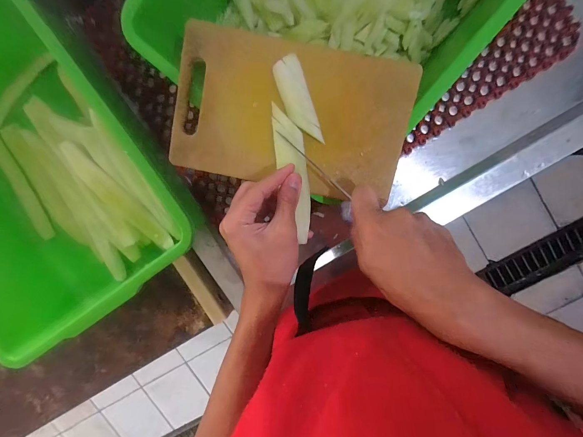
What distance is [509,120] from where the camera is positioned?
1.366 ft

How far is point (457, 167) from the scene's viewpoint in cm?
43.4

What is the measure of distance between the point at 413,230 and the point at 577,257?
1.566 meters

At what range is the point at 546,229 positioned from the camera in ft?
4.151

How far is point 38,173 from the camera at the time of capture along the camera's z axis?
17.15 inches

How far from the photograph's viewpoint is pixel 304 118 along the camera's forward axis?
0.295 meters

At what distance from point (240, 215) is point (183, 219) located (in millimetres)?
85

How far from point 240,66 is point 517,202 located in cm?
137.1

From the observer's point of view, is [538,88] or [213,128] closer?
[213,128]

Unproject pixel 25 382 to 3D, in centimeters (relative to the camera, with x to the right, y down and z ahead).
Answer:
(-48.7, 30.1, 52.9)

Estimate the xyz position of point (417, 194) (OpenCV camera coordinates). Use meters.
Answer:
(0.195, -0.037, 0.447)

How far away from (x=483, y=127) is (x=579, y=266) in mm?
1377

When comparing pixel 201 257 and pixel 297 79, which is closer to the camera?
pixel 297 79

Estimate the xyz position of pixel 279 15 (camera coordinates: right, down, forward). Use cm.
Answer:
(-1.5, -25.1, 35.7)

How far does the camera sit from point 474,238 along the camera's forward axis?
1.274 metres

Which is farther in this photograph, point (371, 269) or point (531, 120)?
point (531, 120)

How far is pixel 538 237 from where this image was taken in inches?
50.60

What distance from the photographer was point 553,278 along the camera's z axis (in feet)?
4.370

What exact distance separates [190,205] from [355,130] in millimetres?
289

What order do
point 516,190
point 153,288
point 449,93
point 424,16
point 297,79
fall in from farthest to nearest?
point 516,190 > point 153,288 > point 449,93 > point 424,16 > point 297,79

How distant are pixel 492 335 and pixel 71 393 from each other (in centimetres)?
66.4

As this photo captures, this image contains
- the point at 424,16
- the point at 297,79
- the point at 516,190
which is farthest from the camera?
the point at 516,190

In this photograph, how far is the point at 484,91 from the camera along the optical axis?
1.353 feet
